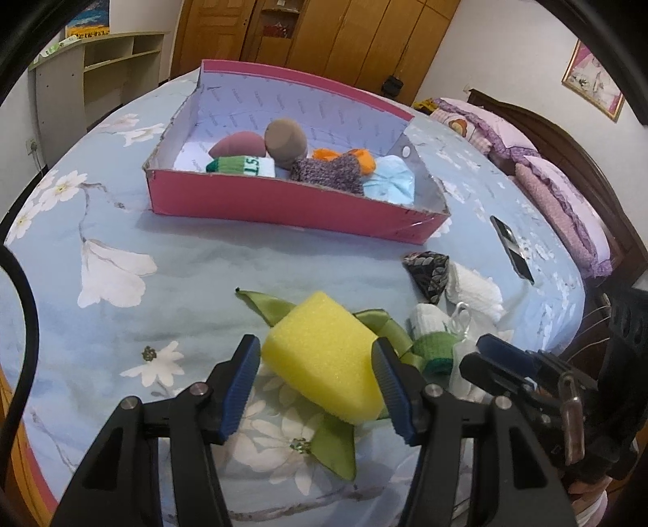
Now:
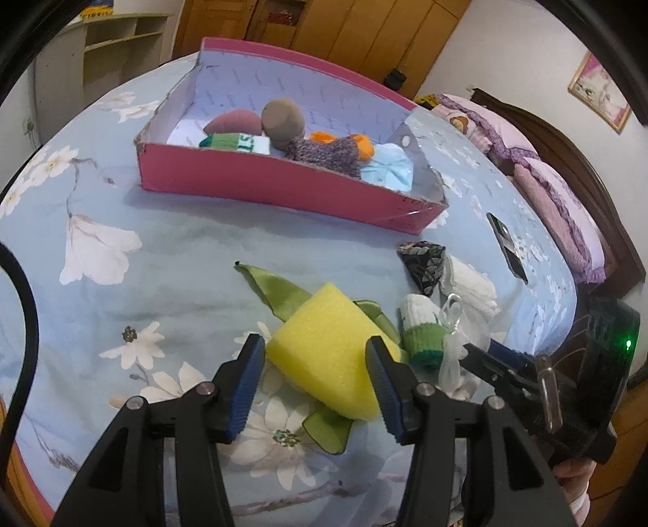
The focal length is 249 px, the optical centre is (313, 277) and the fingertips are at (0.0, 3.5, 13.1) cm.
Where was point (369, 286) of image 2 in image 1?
[377, 297]
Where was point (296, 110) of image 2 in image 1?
[298, 130]
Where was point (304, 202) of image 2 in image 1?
[310, 220]
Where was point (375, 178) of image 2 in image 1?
[378, 192]
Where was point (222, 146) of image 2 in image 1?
[229, 170]
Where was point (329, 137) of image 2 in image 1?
[331, 154]
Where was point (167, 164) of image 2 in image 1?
[177, 189]
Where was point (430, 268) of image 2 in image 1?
[435, 278]
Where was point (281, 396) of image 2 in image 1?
[296, 407]
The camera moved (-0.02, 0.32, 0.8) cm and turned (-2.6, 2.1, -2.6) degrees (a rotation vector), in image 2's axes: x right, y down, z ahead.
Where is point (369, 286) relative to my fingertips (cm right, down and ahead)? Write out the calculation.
Same point in image 1: (377, 297)
Lens distortion: small
Without the rotation = (377, 297) rotated by (2.6, -2.1, 2.6) degrees = (366, 288)
Shift in x = 366 - 369 = -3 px, too small to triangulate
Depth by eye ~ 18.6 cm
Right of the camera = (x - centre x) * depth / focal length = (369 - 313) * 18.6 / 249 = 4.2 cm
Down from the camera = (y - centre y) * depth / focal length = (286 - 277) * 18.6 / 249 = 0.7 cm
Offset = (right, down, depth) - fingertips = (4.2, 0.7, 18.6) - (0.0, 3.5, 13.1) = (4.2, -2.8, 5.5) cm
Is that point where the fingertips would close? no
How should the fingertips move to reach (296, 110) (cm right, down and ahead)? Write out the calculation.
Same point in image 1: (298, 130)
Lens distortion: too large to triangulate
Depth by eye ~ 19.1 cm
Right of the camera ~ -1.5 cm
Down from the camera ~ -15.3 cm
Offset = (right, down, depth) - fingertips = (-1.5, -15.3, 19.1) - (0.0, 3.5, 13.1) = (-1.5, -18.8, 6.0) cm
Is that point where the fingertips would close? no
